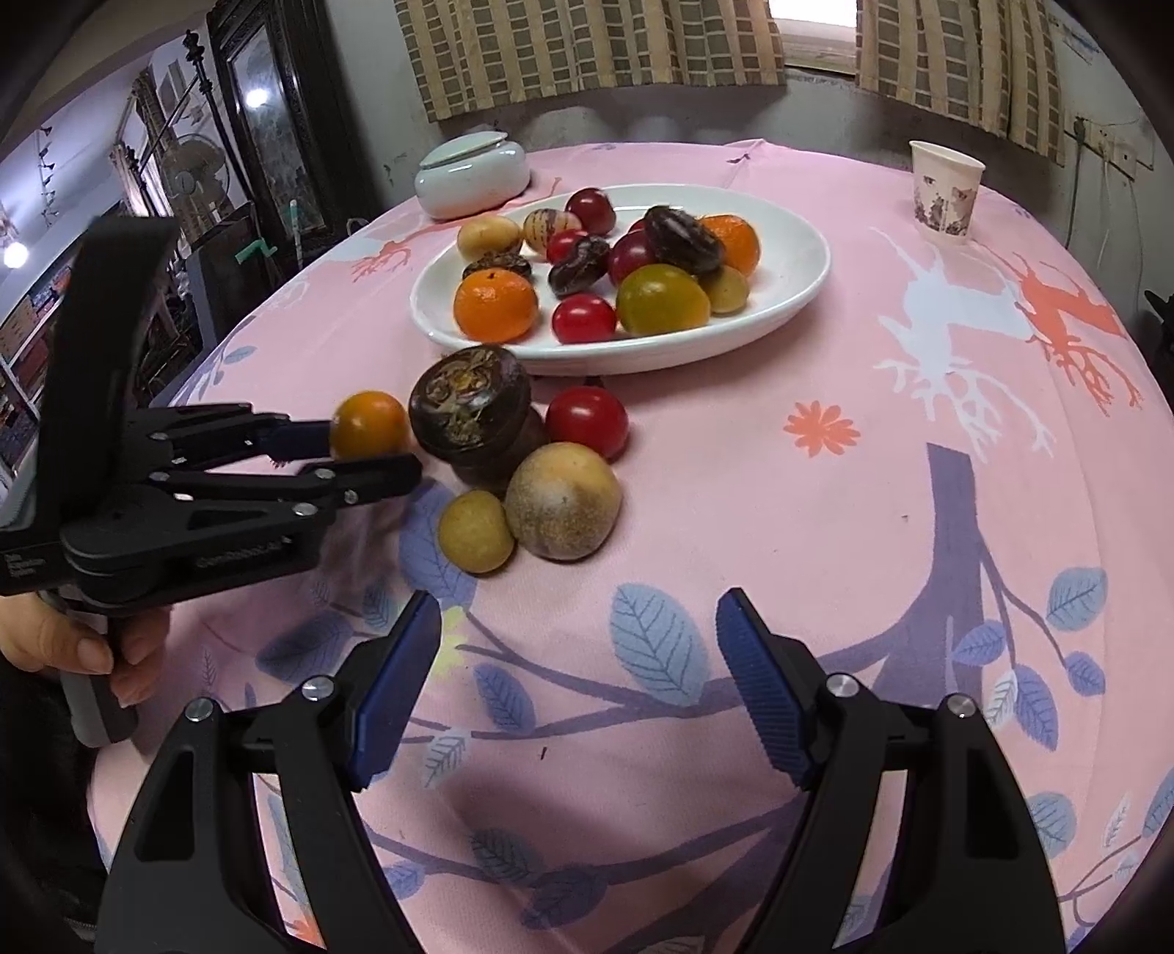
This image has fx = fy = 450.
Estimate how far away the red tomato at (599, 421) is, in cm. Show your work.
Actual size ≈ 3.2 cm
Edge pixels: (550, 404), (628, 431)
Size in the image = sqrt((628 - 550)^2 + (431 - 404)^2) = 83 px
Distance from the camera = focal length * actual size / size in the image = 450 * 3.2 / 83 = 17.3 cm
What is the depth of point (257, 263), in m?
1.298
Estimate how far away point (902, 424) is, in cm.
16.1
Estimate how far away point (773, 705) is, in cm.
7.9
